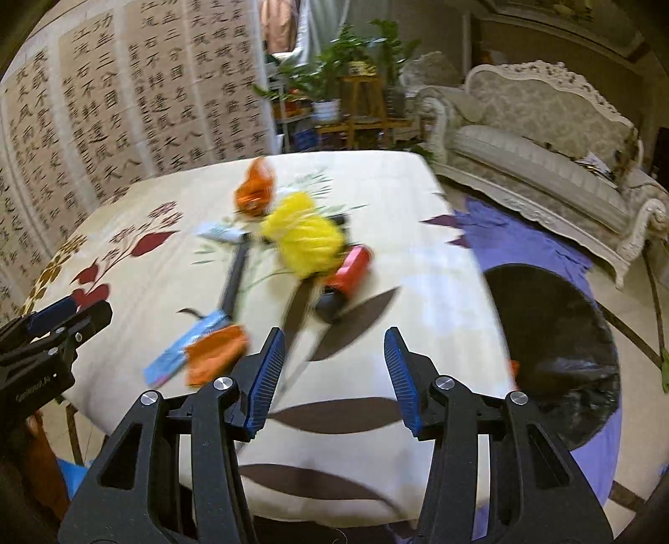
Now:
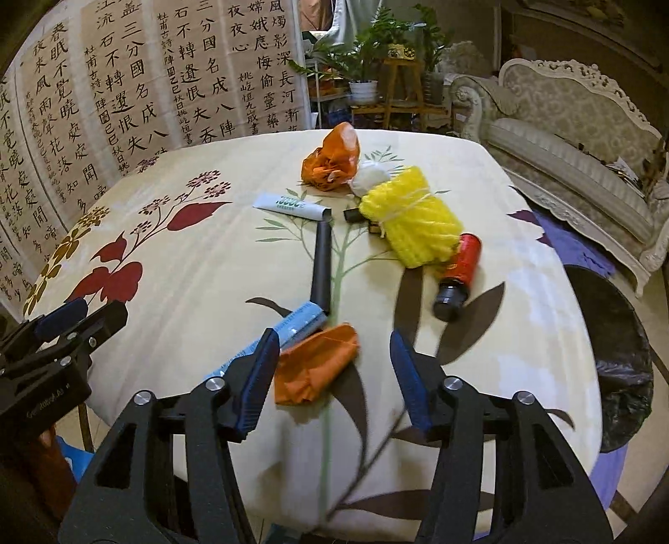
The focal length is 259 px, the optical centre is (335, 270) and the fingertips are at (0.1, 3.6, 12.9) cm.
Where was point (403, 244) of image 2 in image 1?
[293, 259]
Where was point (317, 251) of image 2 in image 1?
[232, 269]
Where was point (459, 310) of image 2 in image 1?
[340, 314]
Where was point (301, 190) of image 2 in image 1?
[234, 217]
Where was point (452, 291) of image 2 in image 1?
[329, 297]
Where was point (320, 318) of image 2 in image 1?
[222, 321]
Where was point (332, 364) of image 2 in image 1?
[224, 355]
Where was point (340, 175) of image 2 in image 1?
[262, 202]
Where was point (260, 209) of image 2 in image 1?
[199, 236]
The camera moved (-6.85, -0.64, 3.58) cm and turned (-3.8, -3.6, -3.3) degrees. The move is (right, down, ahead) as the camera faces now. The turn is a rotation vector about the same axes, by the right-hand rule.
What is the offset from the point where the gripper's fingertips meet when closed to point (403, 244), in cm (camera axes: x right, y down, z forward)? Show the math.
In image 1: (293, 259)
Lens distortion: small
With the camera's turn undone = (293, 259) rotated by (3.8, 3.6, 3.3) degrees = (311, 240)
Parallax in x = 311 - 403 = -92 px
Pixels from centre = 311 - 335 = -24 px
Depth = (focal length * move right - pixels from centre * move ahead) / parallax = (259 * (-6.85) - (-24) * 3.58) / (-92) = (-1774.15 - (-85.92)) / (-92) = -1688.23 / (-92) = 18.4 cm
Right of the camera = (x - centre x) * depth / focal length = (403 - 335) * 18.4 / 259 = 4.8 cm
Down from the camera = (y - centre y) * depth / focal length = (244 - 270) * 18.4 / 259 = -1.8 cm
Offset = (right, down, depth) - fingertips = (4.8, -1.8, 18.4) - (0.1, 3.6, 12.9) = (4.7, -5.4, 5.5) cm
Between the fingers? no
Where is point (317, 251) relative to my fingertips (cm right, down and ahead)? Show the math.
In image 1: (232, 269)
Lens distortion: too large to triangulate
Estimated depth ≈ 20.1 cm
Right of the camera = (x - centre x) * depth / focal length = (317 - 335) * 20.1 / 259 = -1.4 cm
Down from the camera = (y - centre y) * depth / focal length = (251 - 270) * 20.1 / 259 = -1.5 cm
Offset = (right, down, depth) - fingertips = (-1.4, -1.5, 20.1) - (0.1, 3.6, 12.9) = (-1.5, -5.1, 7.2) cm
Between the fingers? no
